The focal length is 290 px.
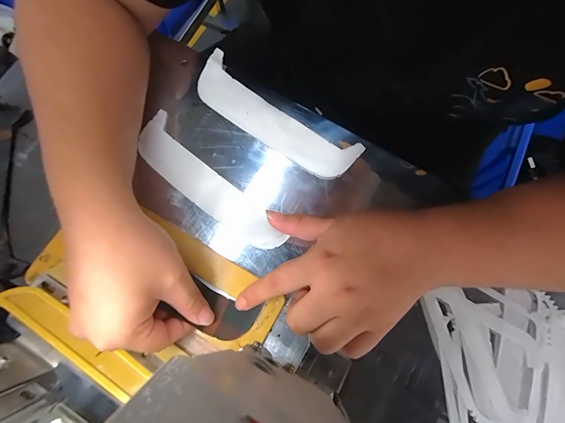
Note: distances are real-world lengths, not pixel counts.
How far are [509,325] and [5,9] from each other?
969mm

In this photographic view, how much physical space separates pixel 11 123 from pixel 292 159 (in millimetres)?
309

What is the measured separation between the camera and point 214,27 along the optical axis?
0.55 m

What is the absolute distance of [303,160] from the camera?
12.04 inches

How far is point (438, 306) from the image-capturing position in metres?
0.27

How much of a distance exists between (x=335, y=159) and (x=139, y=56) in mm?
223

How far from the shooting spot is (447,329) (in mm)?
268

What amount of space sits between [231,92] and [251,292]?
0.716 ft

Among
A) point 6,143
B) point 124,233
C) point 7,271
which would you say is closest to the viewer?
point 124,233

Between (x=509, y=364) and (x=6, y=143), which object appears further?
(x=6, y=143)

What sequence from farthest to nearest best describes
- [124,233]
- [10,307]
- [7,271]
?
[7,271] > [10,307] > [124,233]

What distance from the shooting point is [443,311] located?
0.27 metres

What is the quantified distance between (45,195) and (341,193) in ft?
1.13

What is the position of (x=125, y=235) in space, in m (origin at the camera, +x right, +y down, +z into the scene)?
(-0.107, 0.017, 0.196)

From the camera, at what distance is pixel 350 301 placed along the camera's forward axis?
0.21 m

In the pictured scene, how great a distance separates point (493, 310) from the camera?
0.889 ft

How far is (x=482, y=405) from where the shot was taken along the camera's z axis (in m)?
0.25

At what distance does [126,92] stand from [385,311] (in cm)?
29.3

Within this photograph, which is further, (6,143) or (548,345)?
(6,143)

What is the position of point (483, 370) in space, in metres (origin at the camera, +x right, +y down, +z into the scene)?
(0.181, 0.143, 0.258)

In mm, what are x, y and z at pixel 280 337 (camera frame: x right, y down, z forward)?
(-2, 117, 268)

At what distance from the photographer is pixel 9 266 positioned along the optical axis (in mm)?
272

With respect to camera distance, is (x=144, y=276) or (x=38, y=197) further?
(x=38, y=197)
